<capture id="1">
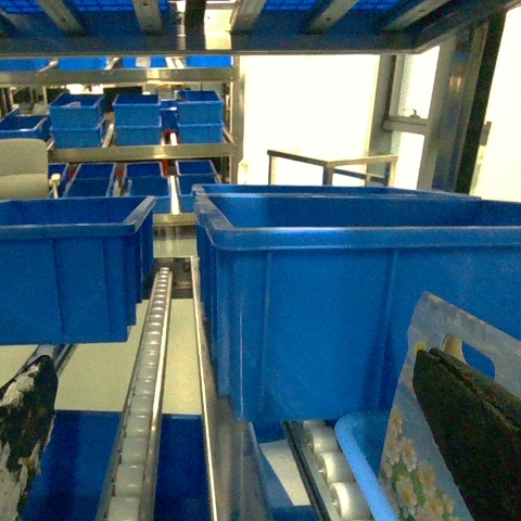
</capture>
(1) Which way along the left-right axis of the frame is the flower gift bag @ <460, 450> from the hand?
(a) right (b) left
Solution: (a) right
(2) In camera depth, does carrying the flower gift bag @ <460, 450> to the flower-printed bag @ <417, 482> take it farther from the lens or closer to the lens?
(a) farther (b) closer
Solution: (a) farther
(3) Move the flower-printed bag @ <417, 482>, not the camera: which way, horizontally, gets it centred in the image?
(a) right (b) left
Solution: (b) left
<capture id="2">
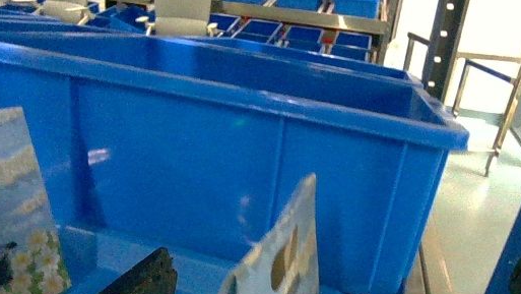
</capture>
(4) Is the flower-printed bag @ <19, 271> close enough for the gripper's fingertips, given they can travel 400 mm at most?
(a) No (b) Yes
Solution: (b) Yes
